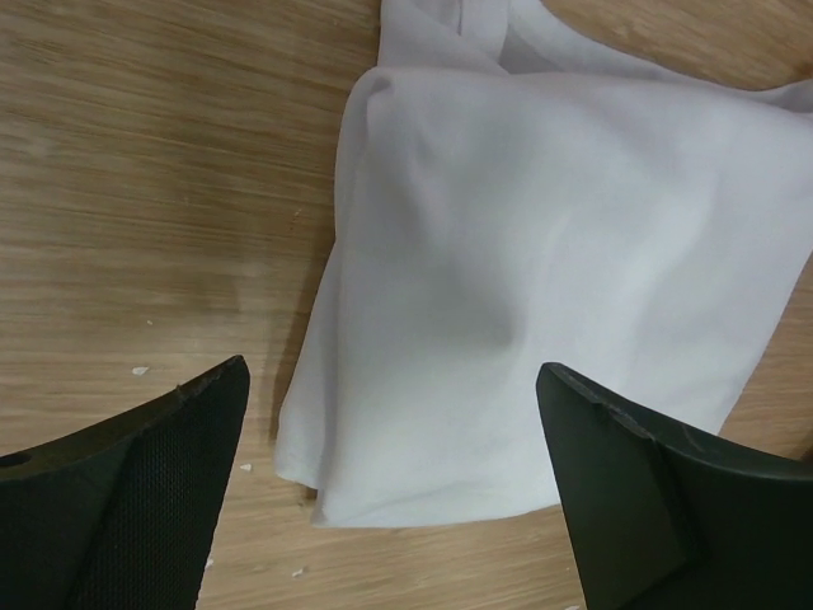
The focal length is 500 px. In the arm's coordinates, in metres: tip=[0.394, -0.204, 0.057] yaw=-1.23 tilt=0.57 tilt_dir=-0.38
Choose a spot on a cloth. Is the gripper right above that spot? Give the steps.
Cloth: pixel (557, 197)
Spot straight below the gripper: (387, 356)
Offset right in the image ≈ 0.051 m
Offset up in the image ≈ 0.046 m
Image right, in the arm's axes = (cos(yaw), sin(yaw)) = (cos(-1.23), sin(-1.23)) = (0.334, -0.942)
Image up, in the arm's axes = (-sin(yaw), cos(yaw)) = (0.942, 0.334)
Move = offset right * image right + offset up * image up = 0.051 * (0.334, -0.942) + 0.046 * (0.942, 0.334) = (0.060, -0.033) m
Goal = tip + move = (0.394, -0.204) + (0.060, -0.033) = (0.454, -0.237) m
Distance to move = sqrt(0.060^2 + (-0.033)^2) = 0.068 m
Lined up (within 0.02 m)? 0.068 >= 0.02, so no
